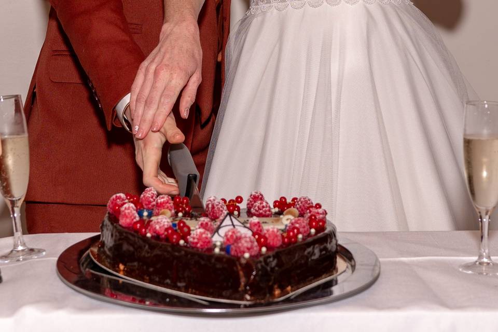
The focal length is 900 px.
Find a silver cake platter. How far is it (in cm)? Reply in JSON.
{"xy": [181, 302], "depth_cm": 88.5}
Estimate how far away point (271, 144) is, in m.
1.62
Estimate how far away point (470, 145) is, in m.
0.99
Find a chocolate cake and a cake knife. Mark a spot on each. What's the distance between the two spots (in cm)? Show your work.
Chocolate cake: at (220, 258), depth: about 91.2 cm
Cake knife: at (185, 175), depth: about 117.9 cm
Difference in the image plane: about 9.8 cm
Depth difference = 117.9 - 91.2 = 26.7 cm
Straight-line distance = sqrt(difference in the image plane^2 + depth difference^2) = sqrt(9.8^2 + 26.7^2) = 28.4 cm
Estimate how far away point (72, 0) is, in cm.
164.9
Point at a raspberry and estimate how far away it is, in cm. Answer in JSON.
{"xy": [245, 246], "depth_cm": 90.6}
